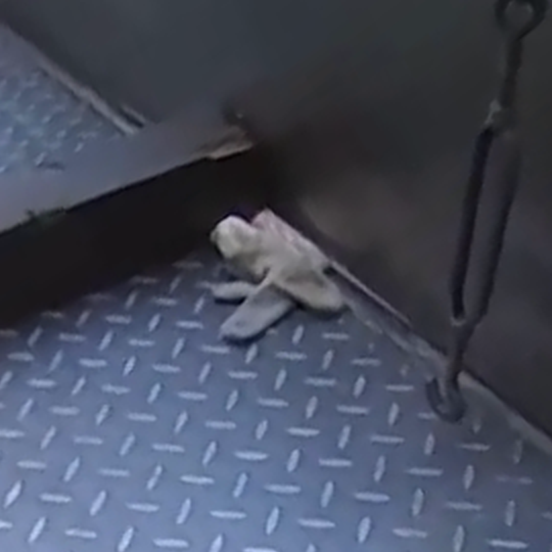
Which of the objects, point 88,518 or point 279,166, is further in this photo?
point 279,166

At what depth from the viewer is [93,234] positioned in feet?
3.721

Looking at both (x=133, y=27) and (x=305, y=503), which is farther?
(x=133, y=27)

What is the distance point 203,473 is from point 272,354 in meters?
0.145

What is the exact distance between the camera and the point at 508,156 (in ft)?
2.184

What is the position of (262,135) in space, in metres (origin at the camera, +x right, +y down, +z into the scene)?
(-0.012, -0.129, 1.083)

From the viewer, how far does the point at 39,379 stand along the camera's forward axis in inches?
35.91

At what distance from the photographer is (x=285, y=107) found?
1.042 metres

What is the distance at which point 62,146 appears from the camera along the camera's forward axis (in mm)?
1261

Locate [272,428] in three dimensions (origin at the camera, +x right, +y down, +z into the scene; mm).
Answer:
(-2, 114, 849)

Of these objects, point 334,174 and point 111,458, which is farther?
point 334,174

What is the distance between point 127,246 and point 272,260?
229mm

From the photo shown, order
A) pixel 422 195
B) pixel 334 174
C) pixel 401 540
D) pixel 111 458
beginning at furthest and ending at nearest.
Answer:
pixel 334 174
pixel 422 195
pixel 111 458
pixel 401 540

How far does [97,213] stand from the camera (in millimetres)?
1142

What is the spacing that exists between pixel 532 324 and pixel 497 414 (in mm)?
79

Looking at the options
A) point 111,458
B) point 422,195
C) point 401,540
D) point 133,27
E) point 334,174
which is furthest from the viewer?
point 133,27

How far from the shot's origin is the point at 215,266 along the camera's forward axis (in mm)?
1034

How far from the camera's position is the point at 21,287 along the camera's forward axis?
1.140m

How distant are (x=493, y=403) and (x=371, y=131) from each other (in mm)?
256

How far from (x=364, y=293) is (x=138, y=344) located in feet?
0.645

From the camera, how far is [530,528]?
74.4cm

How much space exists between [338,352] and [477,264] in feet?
0.721

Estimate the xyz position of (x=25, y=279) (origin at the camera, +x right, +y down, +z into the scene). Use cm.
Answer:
(-24.8, 0.4, 114.0)
